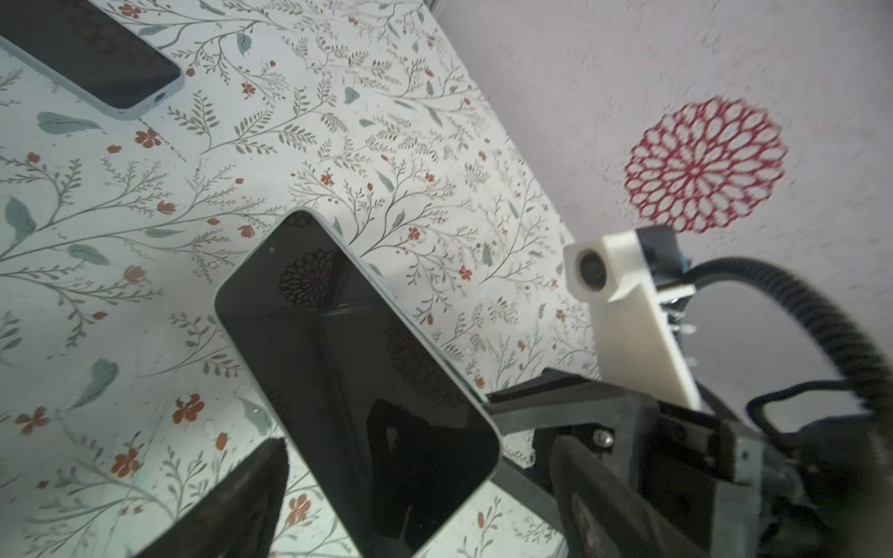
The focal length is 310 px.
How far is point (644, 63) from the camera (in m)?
0.447
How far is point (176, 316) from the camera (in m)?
0.219
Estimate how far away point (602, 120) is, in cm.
50.6
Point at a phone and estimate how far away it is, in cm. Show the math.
Location: (389, 427)
Opposite edges: (266, 236), (447, 520)
Span in the image = sqrt((447 - 266)^2 + (520 - 236)^2) = 337 px
Actual span: about 15.1 cm
Depth = focal length * actual span / span in the image = 310 * 15.1 / 337 = 13.9 cm
